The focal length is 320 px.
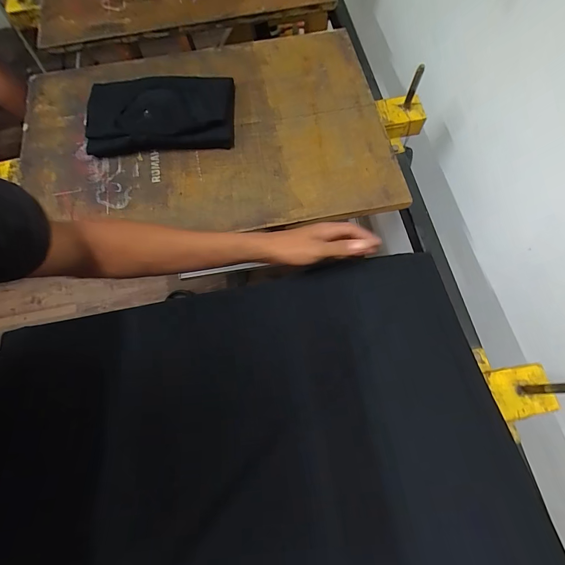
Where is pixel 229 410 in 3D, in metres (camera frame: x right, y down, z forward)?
(-0.071, 0.172, 0.428)

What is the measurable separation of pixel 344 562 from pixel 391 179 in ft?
1.653

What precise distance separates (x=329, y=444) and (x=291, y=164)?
414mm

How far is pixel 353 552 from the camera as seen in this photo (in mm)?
360

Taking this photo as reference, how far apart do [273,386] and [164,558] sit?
0.221 metres

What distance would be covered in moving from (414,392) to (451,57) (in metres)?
1.005

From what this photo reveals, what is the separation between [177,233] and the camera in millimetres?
394

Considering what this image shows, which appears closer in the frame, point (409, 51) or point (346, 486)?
point (346, 486)

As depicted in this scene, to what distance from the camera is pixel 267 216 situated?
1.562ft

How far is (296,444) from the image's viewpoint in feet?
1.374

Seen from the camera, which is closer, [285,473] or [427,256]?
[285,473]

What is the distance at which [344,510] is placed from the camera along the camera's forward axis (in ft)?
1.260

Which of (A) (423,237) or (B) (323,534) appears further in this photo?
(A) (423,237)

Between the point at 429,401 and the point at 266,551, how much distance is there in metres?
0.261

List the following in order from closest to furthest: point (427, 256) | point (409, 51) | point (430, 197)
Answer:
1. point (427, 256)
2. point (430, 197)
3. point (409, 51)

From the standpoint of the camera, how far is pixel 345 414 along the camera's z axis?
418mm

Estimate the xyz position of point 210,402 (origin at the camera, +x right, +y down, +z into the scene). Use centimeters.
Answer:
(-9.6, 16.1, 42.8)

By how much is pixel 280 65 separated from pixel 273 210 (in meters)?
0.333

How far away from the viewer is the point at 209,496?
398mm

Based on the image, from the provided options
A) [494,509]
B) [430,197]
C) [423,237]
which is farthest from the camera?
[430,197]

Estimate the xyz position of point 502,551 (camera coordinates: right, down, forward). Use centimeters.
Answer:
(22.3, 27.3, 32.4)

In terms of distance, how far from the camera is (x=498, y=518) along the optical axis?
0.338 meters

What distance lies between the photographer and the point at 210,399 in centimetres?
42.9
